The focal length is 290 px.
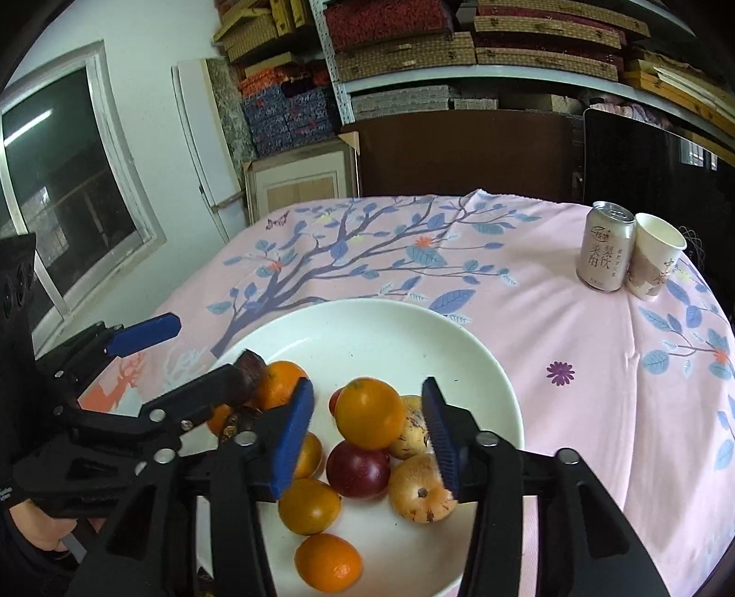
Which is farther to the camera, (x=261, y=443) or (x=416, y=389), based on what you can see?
(x=416, y=389)

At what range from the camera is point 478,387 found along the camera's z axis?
17.7cm

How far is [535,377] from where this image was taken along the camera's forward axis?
0.195 m

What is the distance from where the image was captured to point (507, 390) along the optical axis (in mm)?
158

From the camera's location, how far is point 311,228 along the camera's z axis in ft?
1.635

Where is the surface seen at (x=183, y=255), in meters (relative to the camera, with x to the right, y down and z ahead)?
(-0.874, -0.215, 1.149)

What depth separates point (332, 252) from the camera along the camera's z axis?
1.373 feet

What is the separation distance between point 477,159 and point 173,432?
108.5 cm

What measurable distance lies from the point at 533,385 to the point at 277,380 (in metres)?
0.195

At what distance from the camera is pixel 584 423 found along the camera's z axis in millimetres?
151

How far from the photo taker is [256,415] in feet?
0.537

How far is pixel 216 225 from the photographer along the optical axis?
4.219ft

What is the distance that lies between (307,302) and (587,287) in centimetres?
32.8

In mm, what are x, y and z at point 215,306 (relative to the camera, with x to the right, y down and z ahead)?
(-219, 9, 372)

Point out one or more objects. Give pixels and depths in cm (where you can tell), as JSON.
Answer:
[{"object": "drink can", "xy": [603, 249], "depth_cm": 22.2}, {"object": "tabletop", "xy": [575, 414], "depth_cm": 16.0}, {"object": "orange", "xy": [370, 412], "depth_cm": 13.2}, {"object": "window", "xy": [65, 181]}, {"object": "paper cup", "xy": [654, 258]}]

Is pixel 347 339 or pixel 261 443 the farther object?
pixel 347 339

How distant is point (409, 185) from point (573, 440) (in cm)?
106.0
